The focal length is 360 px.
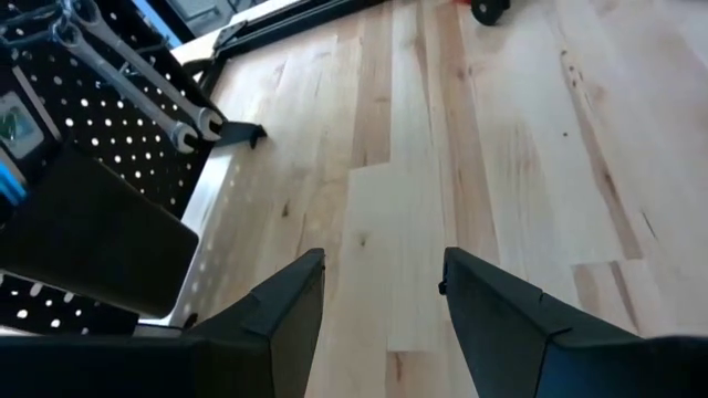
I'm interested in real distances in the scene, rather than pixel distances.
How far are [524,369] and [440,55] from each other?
413 millimetres

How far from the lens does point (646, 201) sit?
245 millimetres

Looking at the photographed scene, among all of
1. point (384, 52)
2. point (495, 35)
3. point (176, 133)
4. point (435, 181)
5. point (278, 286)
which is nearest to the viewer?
point (278, 286)

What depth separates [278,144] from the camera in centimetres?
44.7

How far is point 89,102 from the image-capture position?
32.6cm

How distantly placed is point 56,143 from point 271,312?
0.24 metres

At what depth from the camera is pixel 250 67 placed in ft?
1.96

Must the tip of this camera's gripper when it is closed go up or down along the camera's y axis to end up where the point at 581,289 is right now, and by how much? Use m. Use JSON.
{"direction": "down", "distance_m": 0.038}

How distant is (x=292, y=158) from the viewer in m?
0.42

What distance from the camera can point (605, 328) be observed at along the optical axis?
0.06 metres

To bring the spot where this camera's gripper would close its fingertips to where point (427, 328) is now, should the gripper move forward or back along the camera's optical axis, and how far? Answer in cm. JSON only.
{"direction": "forward", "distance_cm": 14.7}

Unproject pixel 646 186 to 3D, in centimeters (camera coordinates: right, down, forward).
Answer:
(20.5, -1.1, 25.1)

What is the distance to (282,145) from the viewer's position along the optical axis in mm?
443

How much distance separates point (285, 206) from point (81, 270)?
0.617ft

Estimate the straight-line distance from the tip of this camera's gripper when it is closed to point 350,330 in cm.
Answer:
18.8

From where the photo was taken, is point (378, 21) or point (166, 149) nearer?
point (166, 149)

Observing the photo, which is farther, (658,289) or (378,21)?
(378,21)

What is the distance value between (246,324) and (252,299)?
0.40 inches

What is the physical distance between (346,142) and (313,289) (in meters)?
0.33

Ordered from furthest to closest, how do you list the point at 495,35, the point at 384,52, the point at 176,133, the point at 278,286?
the point at 384,52 > the point at 495,35 > the point at 176,133 > the point at 278,286

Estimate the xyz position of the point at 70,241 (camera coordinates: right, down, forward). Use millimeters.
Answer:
(-181, 25, 225)

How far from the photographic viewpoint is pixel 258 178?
42.7cm

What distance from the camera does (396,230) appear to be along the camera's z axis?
12.25 inches

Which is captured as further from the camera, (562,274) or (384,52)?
(384,52)

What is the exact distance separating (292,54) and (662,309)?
21.24 inches

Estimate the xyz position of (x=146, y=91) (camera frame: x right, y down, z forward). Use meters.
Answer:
(-0.171, -0.090, 0.289)

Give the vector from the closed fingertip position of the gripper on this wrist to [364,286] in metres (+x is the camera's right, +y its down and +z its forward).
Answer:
(-0.003, 0.051, 0.184)
